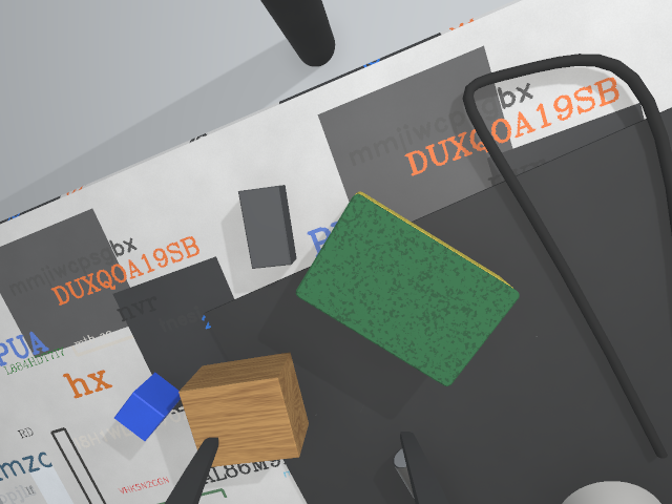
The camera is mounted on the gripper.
1. Under 50 cm from the camera, the block at <247, 410>?
yep
2. Depth of the sponge at <405, 290> from the viewer, in centimeters?
The sponge at <405, 290> lies at roughly 19.7 cm from the camera.
3. How far is the spot at pixel <99, 334> from me, looking through this camera, in centimeters?
The spot at pixel <99, 334> sits 26.3 cm from the camera.
4. Which is closer: the spot at pixel <649, 93>, the spot at pixel <373, 49>?
Of the two, the spot at pixel <649, 93> and the spot at pixel <373, 49>, the one nearest the camera is the spot at pixel <649, 93>.
5. How far from the camera would you say the spot at pixel <356, 148> is, in centimeters?
The spot at pixel <356, 148> sits 21.8 cm from the camera.
6. Could you work out the distance between the spot at pixel <246, 97> and the sponge at <405, 290>, in centimeters?
Straight-line distance, the spot at pixel <246, 97> to the sponge at <405, 290>: 83.7 cm.
7. Determine the additional camera distance of the spot at pixel <246, 97> over the spot at pixel <268, 230>. Use centimeters.
The camera's distance to the spot at pixel <246, 97> is greater than its distance to the spot at pixel <268, 230> by 67.7 cm.
8. Could you tell me how far apart the block at <247, 410> and the spot at pixel <268, 230> really are, in centimeters?
The block at <247, 410> and the spot at pixel <268, 230> are 10.7 cm apart.
